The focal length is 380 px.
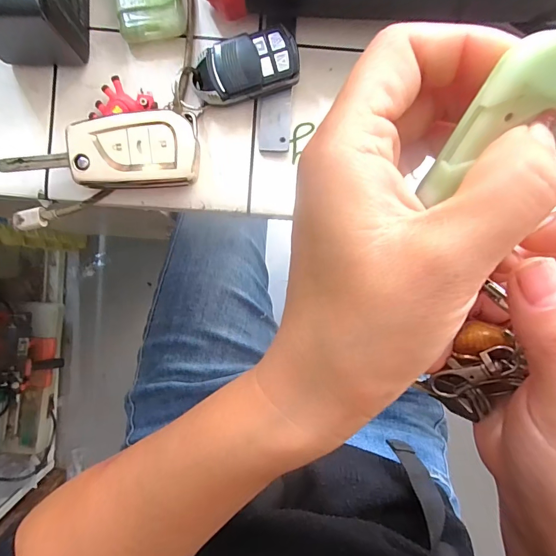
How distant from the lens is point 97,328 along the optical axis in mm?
937

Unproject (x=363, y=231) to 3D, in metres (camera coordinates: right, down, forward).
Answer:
(0.022, -0.012, 0.096)

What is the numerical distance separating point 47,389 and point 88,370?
10.1 centimetres

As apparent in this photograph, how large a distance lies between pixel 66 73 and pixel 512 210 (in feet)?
0.81

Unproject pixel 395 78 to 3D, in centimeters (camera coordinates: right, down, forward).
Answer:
(3.1, -5.3, 9.9)

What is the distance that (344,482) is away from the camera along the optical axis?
293mm

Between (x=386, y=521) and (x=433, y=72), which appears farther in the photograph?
(x=386, y=521)

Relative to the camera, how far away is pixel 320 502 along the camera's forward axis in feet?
0.89

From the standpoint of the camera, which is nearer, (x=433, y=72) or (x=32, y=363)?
(x=433, y=72)

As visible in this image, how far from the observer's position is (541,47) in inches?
3.53

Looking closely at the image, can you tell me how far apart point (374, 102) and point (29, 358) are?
0.95 meters

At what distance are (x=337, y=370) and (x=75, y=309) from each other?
3.183 feet

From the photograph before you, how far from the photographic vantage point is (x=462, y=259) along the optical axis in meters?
0.09

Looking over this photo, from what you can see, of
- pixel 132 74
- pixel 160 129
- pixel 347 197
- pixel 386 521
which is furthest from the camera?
pixel 386 521

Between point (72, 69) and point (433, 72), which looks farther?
point (72, 69)

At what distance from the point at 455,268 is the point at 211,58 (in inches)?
7.30

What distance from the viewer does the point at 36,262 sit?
0.90 metres

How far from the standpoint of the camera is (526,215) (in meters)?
0.08

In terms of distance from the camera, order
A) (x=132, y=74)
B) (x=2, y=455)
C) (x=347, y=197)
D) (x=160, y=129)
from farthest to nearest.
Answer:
(x=2, y=455) > (x=132, y=74) > (x=160, y=129) > (x=347, y=197)

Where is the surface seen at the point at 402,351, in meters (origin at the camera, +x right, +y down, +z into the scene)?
(0.031, 0.018, 0.097)

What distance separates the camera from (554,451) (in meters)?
0.12

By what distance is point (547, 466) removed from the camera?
0.416ft

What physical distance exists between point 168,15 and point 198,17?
0.065 feet
